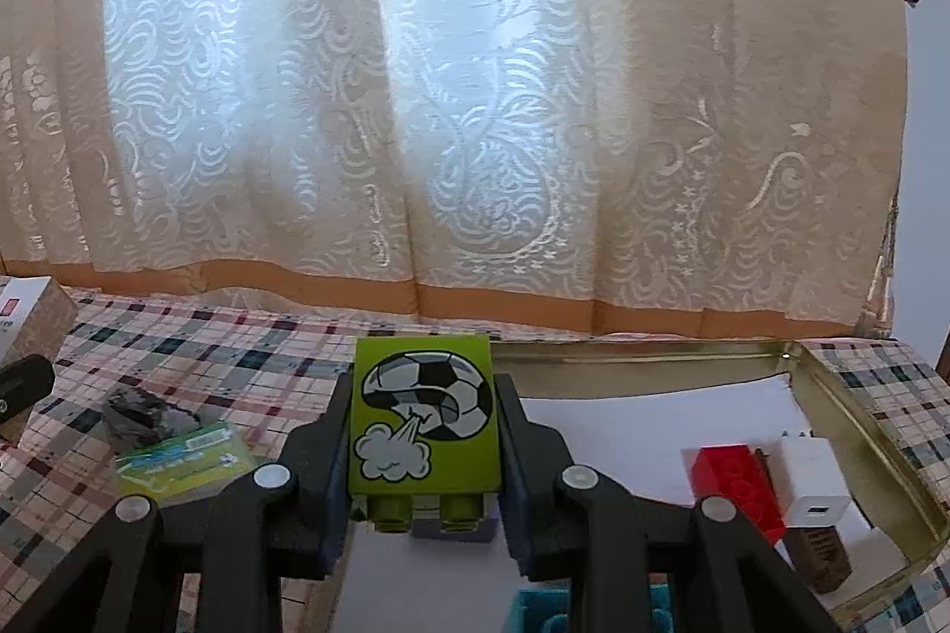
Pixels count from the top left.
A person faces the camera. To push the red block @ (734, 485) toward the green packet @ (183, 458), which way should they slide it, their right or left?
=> right
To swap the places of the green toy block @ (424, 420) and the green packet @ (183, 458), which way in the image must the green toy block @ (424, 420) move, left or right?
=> left
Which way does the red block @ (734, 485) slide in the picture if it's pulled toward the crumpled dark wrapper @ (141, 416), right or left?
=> left
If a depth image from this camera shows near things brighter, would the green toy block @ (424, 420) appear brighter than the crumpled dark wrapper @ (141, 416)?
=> yes
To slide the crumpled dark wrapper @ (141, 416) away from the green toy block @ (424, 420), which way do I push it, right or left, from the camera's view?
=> left
